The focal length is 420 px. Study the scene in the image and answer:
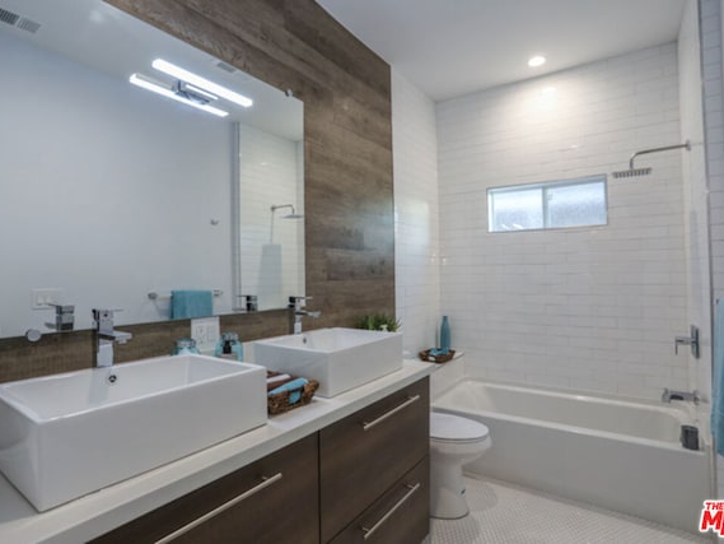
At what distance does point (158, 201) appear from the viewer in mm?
1567

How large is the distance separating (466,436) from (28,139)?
7.50 feet

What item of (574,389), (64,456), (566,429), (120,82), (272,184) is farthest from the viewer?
(574,389)

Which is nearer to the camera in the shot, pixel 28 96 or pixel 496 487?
pixel 28 96

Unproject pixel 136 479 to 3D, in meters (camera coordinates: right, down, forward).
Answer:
(-0.48, 0.45, 0.89)

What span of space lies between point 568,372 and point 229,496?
9.61ft

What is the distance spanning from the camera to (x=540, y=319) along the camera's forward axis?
333 cm

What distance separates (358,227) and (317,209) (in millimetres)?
410

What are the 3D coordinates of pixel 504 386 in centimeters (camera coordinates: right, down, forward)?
(116, 93, 341)

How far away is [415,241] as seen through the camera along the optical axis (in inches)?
133

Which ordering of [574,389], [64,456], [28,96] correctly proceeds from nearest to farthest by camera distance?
[64,456] → [28,96] → [574,389]

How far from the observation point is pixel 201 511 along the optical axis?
3.09ft

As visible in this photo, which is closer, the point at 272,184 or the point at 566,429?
the point at 272,184

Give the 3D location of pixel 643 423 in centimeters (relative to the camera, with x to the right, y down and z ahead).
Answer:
(191, 103, 288)

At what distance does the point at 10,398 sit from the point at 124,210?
2.31 ft

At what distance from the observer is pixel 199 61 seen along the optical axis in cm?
172

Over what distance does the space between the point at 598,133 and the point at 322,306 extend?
2431 millimetres

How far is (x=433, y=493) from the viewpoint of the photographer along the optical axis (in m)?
2.37

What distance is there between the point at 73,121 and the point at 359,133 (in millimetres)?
1704

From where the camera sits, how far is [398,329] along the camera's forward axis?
299cm

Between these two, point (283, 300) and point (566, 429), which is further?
point (566, 429)

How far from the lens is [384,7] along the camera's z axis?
7.98ft

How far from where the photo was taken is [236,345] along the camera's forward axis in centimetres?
164
